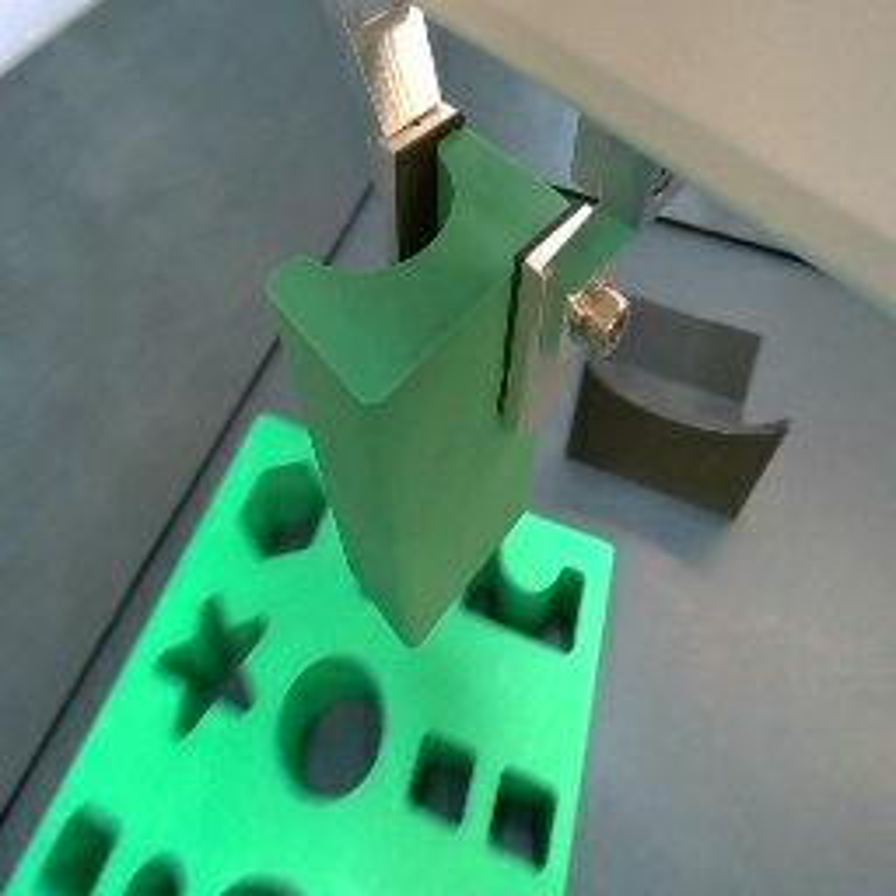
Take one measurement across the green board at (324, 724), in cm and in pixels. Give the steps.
Real size ≈ 22.6 cm
Opposite edges: (135, 653), (571, 818)
Apparent size = √((571 - 135)² + (818 - 653)²) = 466 px
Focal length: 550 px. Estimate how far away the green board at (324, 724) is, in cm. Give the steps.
Distance from the camera = focal length · real size / apparent size = 550 · 22.6 / 466 = 26.7 cm
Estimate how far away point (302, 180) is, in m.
0.495
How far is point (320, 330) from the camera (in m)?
0.106
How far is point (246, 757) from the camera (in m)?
0.260
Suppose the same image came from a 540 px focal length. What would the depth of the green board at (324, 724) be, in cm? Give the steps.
Distance from the camera = focal length · real size / apparent size = 540 · 22.6 / 466 = 26.2 cm
